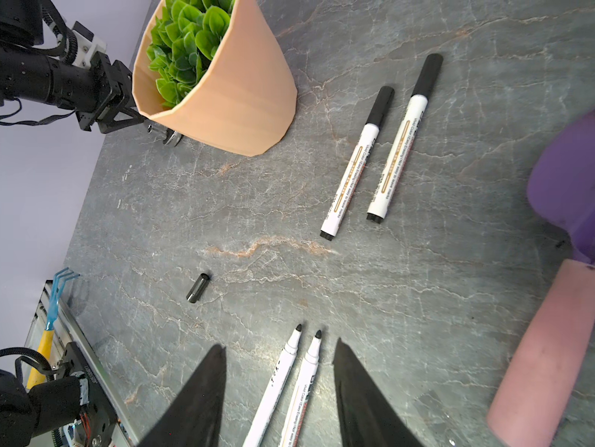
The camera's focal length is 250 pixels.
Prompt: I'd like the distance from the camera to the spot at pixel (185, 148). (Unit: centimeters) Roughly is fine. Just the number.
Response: 37

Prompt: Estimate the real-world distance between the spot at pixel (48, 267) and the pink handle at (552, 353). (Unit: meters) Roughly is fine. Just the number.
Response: 0.80

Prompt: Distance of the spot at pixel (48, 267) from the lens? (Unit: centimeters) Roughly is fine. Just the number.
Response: 53

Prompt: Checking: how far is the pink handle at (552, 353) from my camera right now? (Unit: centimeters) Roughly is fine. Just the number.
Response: 14

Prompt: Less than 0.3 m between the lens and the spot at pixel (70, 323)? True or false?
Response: false

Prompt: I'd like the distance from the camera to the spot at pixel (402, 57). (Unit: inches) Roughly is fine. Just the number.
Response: 9

